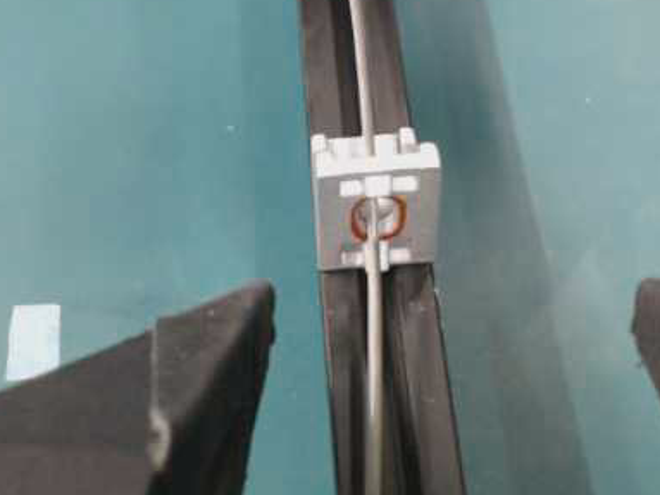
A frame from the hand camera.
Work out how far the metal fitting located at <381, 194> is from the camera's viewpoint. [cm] 17
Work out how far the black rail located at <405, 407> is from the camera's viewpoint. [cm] 18
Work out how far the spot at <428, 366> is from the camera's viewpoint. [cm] 18
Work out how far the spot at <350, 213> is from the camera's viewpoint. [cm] 18
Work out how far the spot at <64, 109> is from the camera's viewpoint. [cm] 26
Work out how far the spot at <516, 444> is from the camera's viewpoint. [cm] 21
